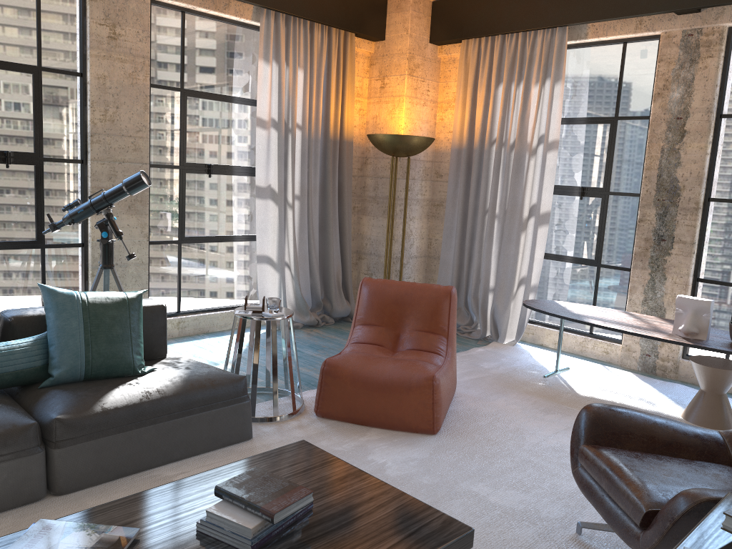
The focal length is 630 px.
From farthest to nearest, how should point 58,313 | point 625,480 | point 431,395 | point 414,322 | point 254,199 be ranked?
1. point 254,199
2. point 414,322
3. point 431,395
4. point 58,313
5. point 625,480

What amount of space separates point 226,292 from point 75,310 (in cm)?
270

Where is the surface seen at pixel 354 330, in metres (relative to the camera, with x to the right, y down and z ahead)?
(-0.08, 0.38, 4.30)

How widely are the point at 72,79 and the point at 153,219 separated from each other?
1.20 m

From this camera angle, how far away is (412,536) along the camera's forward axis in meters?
2.04

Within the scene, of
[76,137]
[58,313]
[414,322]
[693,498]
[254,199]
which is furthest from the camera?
[254,199]

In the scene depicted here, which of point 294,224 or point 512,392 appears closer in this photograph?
point 512,392

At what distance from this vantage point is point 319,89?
593 centimetres

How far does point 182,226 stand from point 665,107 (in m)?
4.02

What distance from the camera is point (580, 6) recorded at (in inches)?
205

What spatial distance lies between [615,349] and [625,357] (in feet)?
0.37

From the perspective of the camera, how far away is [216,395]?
3256 mm

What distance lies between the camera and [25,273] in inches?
180

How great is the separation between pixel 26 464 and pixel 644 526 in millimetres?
2399

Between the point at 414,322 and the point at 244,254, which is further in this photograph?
the point at 244,254

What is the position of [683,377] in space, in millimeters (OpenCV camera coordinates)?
(2517, 813, 5022)

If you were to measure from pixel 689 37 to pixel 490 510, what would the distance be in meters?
3.95

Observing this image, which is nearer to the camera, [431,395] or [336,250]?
[431,395]

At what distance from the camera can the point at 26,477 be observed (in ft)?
8.66

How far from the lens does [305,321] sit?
5.96 meters

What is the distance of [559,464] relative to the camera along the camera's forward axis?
337cm

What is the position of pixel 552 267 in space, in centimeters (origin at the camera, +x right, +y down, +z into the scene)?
(172, -6, 583)

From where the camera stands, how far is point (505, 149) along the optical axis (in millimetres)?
5834
